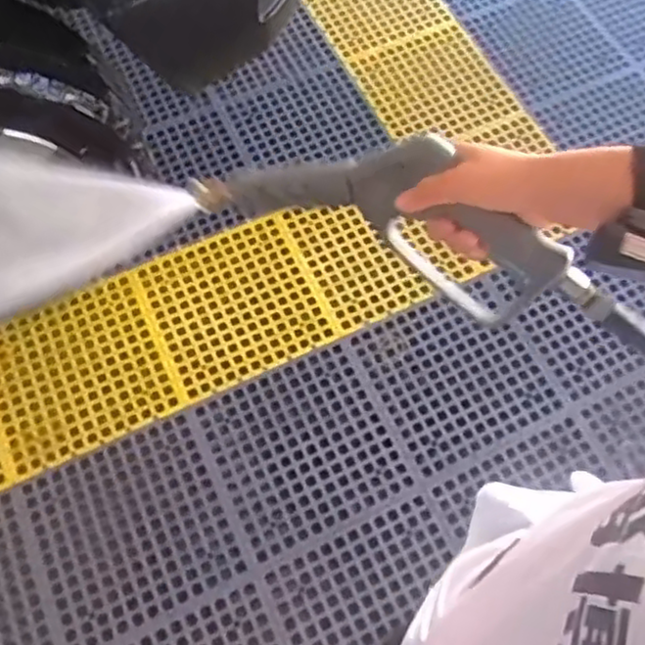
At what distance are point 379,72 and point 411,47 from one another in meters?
0.130

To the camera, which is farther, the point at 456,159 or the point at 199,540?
the point at 199,540

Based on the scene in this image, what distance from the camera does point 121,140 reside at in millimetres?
1410

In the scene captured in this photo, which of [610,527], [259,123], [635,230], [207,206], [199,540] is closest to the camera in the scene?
[610,527]

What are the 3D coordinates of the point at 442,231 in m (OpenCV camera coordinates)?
(0.101, -0.076, 0.596)

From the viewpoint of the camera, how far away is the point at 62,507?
1607 millimetres

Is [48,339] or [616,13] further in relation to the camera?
[616,13]

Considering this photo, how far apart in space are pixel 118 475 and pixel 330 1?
1.451m

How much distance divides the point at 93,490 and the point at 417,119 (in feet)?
4.115

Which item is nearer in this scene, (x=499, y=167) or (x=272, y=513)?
(x=499, y=167)

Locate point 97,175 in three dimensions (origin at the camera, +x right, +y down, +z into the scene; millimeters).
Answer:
(-245, -160, 789)

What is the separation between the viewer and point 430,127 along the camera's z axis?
1984mm

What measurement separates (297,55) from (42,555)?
1417 mm

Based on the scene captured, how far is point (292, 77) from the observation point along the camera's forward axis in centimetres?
199.9

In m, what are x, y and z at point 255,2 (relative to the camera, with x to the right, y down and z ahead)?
(-0.123, -0.589, 1.304)

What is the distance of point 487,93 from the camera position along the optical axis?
1977 millimetres

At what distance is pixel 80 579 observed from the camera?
1560 mm

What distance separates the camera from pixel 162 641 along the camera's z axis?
1.502m

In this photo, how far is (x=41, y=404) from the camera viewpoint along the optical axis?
168.5 centimetres

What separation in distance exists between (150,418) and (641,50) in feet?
5.523

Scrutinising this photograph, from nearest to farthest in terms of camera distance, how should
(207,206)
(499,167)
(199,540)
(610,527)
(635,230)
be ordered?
(610,527), (635,230), (499,167), (207,206), (199,540)

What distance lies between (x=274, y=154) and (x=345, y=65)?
34.6cm

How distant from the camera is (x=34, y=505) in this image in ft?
5.268
